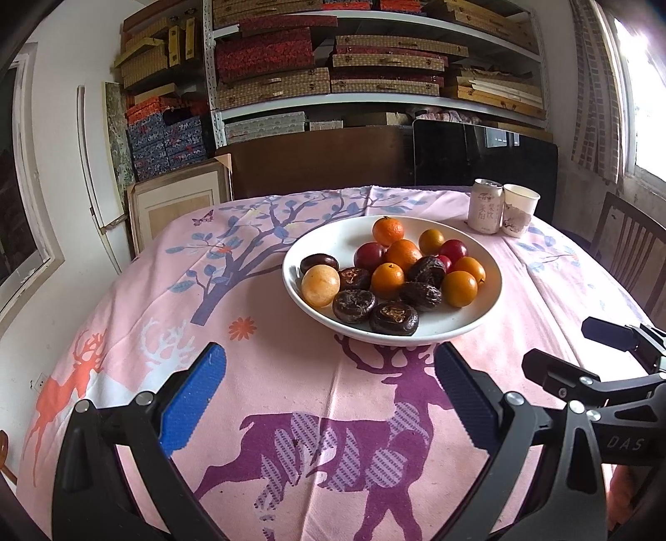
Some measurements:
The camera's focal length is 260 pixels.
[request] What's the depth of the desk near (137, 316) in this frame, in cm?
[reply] Roughly 26.2 cm from the viewpoint.
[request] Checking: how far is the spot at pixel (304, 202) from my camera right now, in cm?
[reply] Looks like 55.4 cm.
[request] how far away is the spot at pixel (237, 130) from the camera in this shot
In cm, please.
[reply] 105.5 cm or so.
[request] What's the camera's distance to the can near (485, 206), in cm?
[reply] I'd say 36.8 cm.
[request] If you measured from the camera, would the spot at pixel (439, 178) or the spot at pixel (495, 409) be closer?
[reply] The spot at pixel (495, 409) is the nearer one.
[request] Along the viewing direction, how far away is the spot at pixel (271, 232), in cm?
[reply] I'd estimate 44.7 cm.
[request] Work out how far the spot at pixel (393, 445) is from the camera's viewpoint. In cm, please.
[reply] The depth is 14.7 cm.
